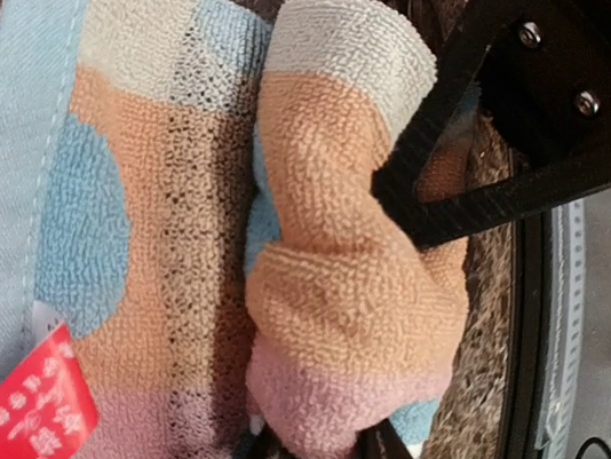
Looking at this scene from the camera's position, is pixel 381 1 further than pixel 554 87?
Yes

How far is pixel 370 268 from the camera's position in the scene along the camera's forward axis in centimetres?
7.1

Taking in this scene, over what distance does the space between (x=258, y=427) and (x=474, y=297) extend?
118mm

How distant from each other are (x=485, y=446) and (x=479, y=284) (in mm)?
93

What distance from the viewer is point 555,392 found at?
215 mm

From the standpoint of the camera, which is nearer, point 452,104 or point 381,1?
point 452,104

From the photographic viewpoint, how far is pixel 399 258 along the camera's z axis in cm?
7.3

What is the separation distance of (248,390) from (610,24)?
12.9cm

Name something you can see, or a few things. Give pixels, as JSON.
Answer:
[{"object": "small red tag", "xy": [24, 426]}]

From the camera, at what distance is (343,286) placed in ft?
0.234

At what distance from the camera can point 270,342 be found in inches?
3.08

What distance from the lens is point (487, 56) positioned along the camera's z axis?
0.086m

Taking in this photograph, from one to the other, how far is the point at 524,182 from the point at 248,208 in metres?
0.067

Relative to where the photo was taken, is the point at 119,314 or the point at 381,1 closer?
the point at 119,314

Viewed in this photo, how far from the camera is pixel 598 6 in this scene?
67 millimetres

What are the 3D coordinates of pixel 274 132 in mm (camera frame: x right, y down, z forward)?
(-6, -20, 78)

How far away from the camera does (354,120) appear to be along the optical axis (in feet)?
0.252

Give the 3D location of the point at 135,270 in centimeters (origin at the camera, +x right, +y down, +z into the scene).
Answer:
(-3.6, 0.9, 7.8)
